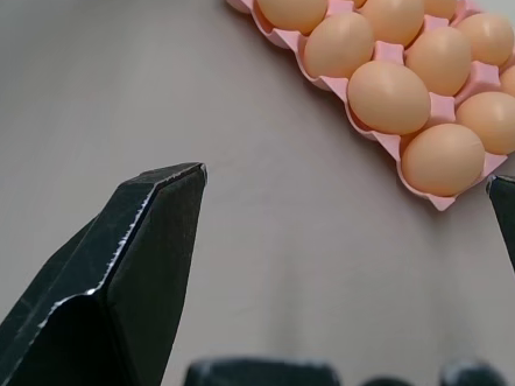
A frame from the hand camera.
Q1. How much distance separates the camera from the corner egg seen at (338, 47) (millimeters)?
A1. 270

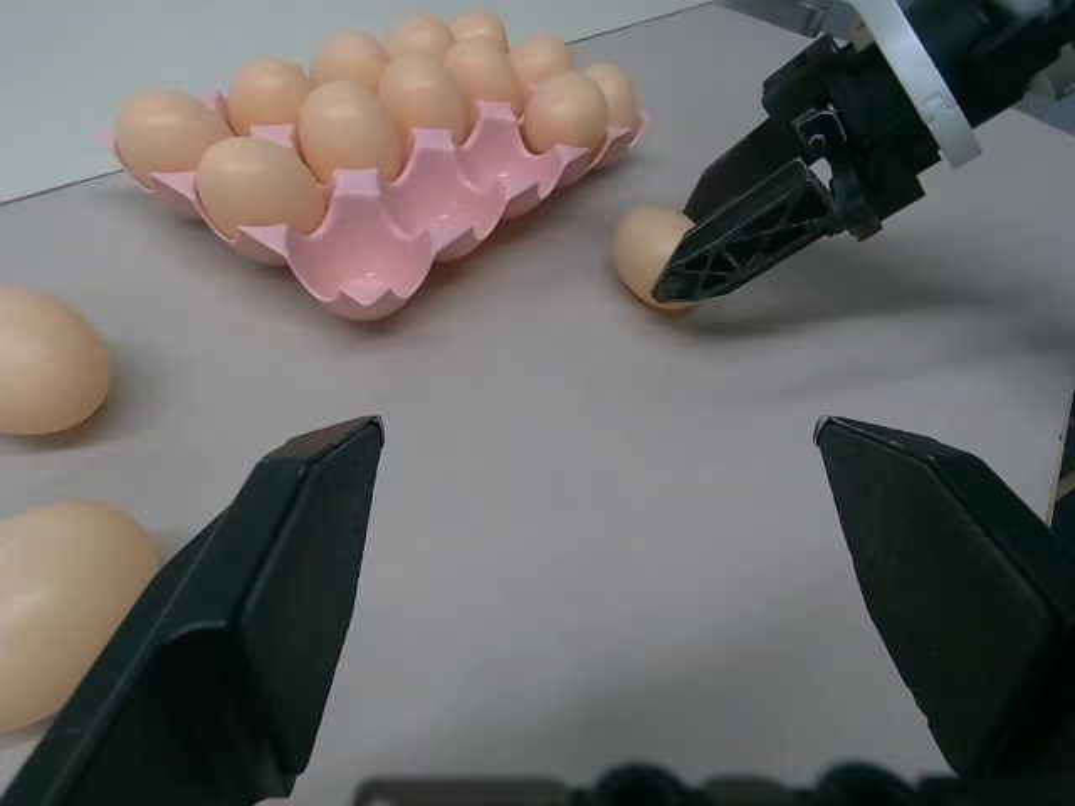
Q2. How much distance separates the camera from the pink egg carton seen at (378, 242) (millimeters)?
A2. 249

